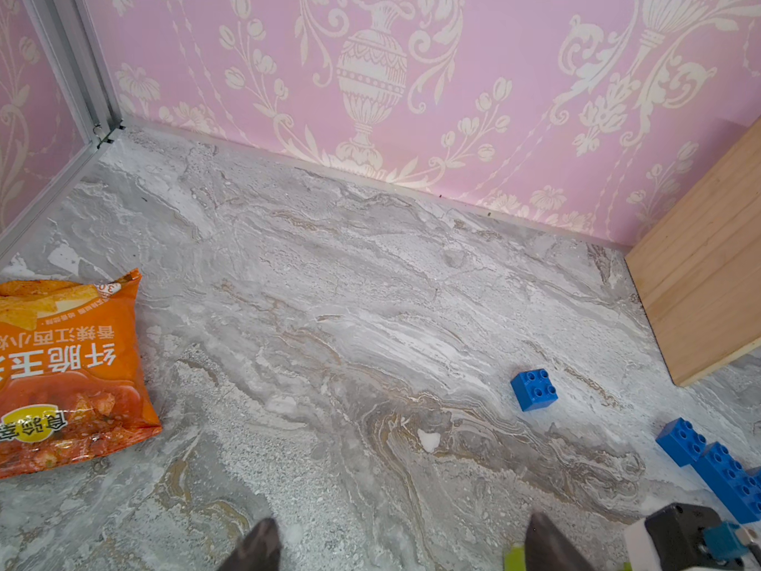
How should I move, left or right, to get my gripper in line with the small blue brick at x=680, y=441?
Right, judging by the image.

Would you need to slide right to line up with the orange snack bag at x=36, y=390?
No

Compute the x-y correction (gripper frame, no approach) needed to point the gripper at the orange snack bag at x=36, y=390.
The gripper should go 23.3 centimeters to the left and 5.6 centimeters down.

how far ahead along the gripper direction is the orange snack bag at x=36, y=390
Close to 13.0 centimeters.

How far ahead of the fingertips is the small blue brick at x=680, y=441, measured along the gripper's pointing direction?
Approximately 22.2 centimeters.

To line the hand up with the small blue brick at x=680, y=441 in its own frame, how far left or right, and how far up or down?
In the end effector's frame, pointing the fingers straight at the small blue brick at x=680, y=441 calls for a shift of 27.8 centimeters to the right and 18.4 centimeters down.

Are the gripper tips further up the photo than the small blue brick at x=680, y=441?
No.

